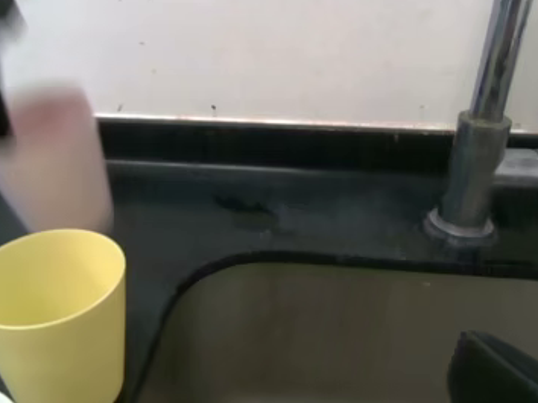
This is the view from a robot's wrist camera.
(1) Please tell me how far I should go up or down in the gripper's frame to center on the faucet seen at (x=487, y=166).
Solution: 9.7 cm down
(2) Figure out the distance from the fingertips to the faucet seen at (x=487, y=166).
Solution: 33.8 cm
